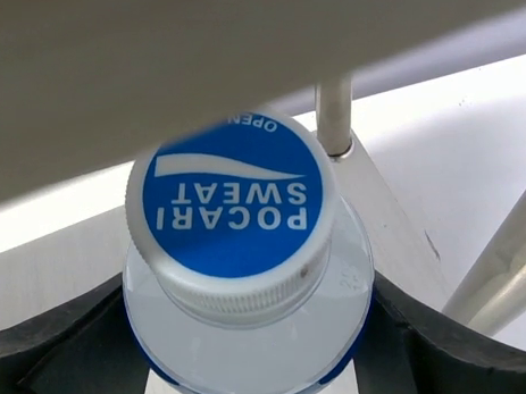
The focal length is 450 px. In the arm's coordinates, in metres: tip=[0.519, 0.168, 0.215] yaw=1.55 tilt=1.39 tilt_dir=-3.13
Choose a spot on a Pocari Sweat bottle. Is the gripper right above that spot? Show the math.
Pocari Sweat bottle: at (230, 215)
Going straight down, the gripper lands at: (251, 255)
Offset right in the image ≈ 0.009 m (measured in the arm's xy plane; from this camera angle, the point appears left of the landing spot)
Offset up in the image ≈ -0.020 m (measured in the arm's xy plane; from this camera angle, the point appears above the landing spot)
Image right, in the arm's axes = (cos(yaw), sin(yaw)) = (cos(1.55), sin(1.55)) = (0.021, 1.000)
Image up, in the arm's axes = (-sin(yaw), cos(yaw)) = (-1.000, 0.021)
Move = offset right * image right + offset up * image up = 0.009 * (0.021, 1.000) + (-0.020) * (-1.000, 0.021) = (0.020, 0.009) m
New position = tip + move = (0.519, 0.168) + (0.020, 0.009) = (0.539, 0.177) m
Length of the move = sqrt(0.020^2 + 0.009^2) = 0.022 m
Lined up (within 0.02 m)? 0.022 >= 0.02, so no
